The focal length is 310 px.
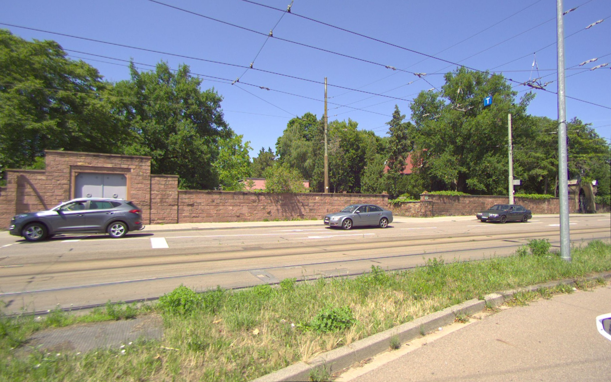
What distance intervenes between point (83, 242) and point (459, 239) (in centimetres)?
1412

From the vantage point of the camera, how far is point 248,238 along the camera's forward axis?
43.0 ft

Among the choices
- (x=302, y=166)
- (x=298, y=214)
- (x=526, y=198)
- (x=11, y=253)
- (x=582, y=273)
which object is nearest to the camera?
(x=582, y=273)

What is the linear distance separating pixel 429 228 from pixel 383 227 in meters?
2.51

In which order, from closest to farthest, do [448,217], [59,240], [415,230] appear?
1. [59,240]
2. [415,230]
3. [448,217]

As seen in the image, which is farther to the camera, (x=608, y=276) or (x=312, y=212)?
(x=312, y=212)

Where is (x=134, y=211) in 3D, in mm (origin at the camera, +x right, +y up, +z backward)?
(-7380, -728, -13368)

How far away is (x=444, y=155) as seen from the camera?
4001 cm

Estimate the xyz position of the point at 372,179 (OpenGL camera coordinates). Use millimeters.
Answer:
(9205, 1938, -44731)

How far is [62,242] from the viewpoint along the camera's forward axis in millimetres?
11341

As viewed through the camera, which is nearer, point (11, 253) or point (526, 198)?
point (11, 253)

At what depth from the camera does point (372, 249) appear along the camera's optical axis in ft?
31.6

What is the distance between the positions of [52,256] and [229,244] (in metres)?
4.92

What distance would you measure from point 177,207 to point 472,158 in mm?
39562

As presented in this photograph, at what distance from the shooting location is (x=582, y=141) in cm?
4802

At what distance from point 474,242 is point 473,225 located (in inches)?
381

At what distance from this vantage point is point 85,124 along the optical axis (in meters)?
21.9

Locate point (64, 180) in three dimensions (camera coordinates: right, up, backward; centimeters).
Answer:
(-1290, 67, -1658)

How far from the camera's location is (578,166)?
40141 mm

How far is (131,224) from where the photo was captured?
13.3m

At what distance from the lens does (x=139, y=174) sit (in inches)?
714

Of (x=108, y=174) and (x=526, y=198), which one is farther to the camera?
(x=526, y=198)

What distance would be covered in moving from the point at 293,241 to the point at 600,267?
846 centimetres
